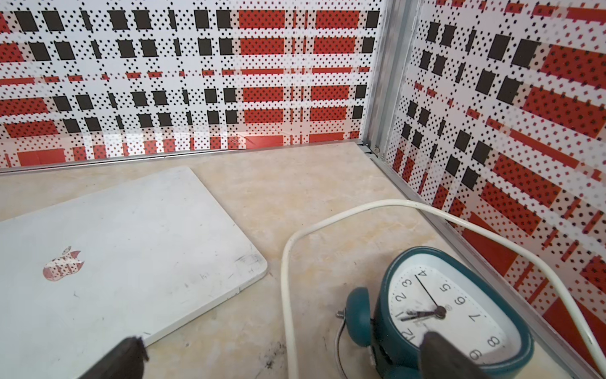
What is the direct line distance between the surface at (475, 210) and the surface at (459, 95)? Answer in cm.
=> ~13.8 cm
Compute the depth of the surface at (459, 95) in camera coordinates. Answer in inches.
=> It's 15.2 in away.
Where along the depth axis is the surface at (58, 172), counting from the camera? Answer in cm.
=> 36.7 cm or so.
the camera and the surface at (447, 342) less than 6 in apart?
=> yes
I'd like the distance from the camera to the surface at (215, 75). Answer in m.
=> 0.442 m.
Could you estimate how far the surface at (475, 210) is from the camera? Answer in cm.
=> Maybe 37.9 cm.
